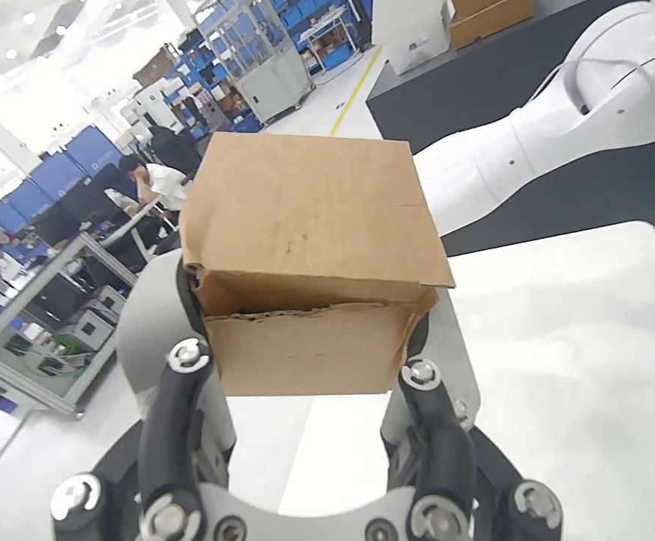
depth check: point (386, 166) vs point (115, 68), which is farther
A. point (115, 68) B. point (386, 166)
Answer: A. point (115, 68)
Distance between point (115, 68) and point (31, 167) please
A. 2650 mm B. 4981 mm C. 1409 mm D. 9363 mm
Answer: A. 2650 mm
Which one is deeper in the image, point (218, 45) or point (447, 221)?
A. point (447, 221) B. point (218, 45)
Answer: B. point (218, 45)
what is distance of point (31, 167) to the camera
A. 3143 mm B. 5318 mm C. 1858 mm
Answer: B. 5318 mm
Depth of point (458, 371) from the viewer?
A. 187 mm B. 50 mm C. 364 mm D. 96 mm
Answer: D. 96 mm
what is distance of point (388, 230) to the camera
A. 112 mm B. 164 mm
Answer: A. 112 mm
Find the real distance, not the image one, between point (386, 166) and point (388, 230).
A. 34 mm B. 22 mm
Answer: A. 34 mm
